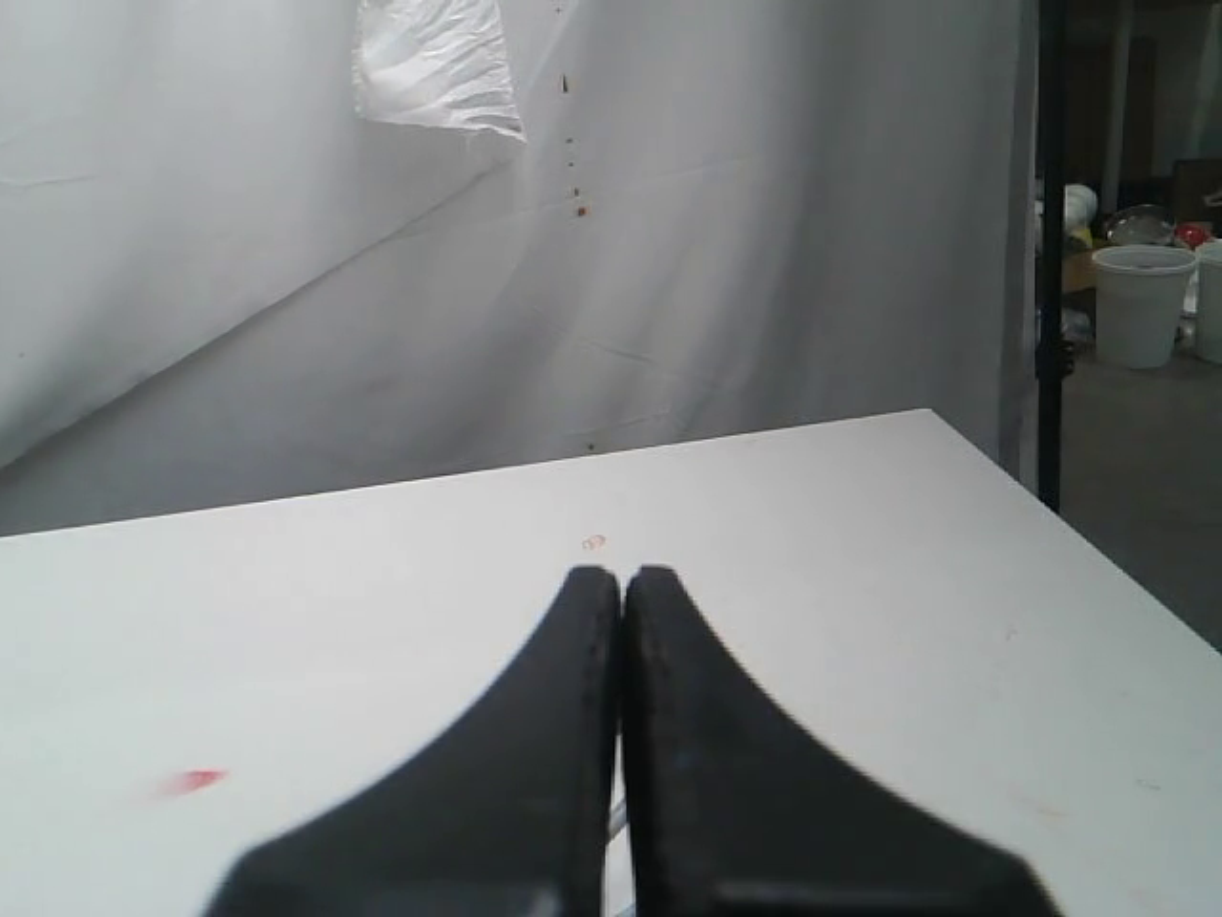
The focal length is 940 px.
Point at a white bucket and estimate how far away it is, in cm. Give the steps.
Location: (1138, 277)
Opposite edges: (1144, 245), (1144, 367)
Span in pixels = 367 - 245 = 122 px
True span ~ 28.7 cm
Distance = focal length * true span / span in pixels = 940 * 28.7 / 122 = 221.1 cm
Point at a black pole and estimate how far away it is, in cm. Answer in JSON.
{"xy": [1051, 352], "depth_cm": 88.9}
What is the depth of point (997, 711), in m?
0.414
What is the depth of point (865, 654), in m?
0.458
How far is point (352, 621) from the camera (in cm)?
52.7
